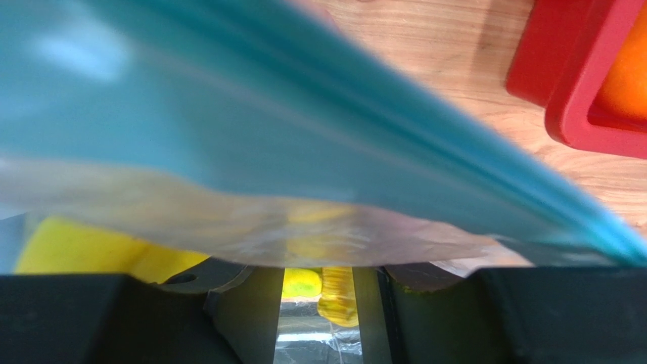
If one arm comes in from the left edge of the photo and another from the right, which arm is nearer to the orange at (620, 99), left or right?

Right

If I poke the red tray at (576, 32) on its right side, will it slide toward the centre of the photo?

Yes

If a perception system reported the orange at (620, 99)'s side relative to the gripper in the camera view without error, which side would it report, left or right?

Right

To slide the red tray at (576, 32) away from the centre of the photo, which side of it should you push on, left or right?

Left

